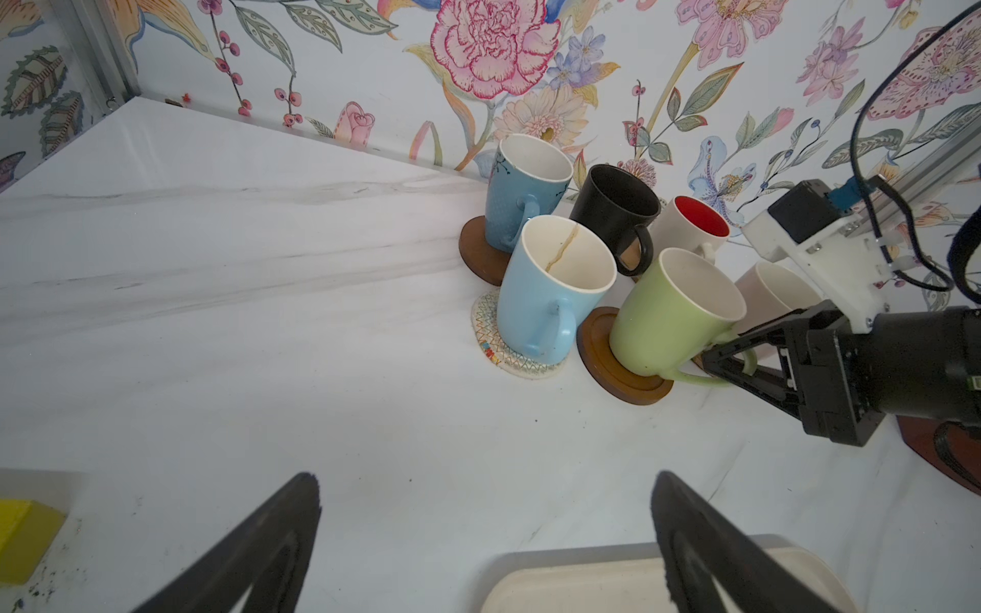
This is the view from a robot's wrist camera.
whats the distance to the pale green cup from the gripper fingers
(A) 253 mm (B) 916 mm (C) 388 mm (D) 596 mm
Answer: A
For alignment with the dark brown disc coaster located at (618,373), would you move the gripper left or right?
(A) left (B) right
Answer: B
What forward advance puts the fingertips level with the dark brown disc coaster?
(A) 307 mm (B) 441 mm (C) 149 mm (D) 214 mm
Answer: D
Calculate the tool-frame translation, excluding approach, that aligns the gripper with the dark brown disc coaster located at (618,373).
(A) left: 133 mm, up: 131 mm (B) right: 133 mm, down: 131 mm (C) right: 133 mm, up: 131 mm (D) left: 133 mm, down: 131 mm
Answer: B
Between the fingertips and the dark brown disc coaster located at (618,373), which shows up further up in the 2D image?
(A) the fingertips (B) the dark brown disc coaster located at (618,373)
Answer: B
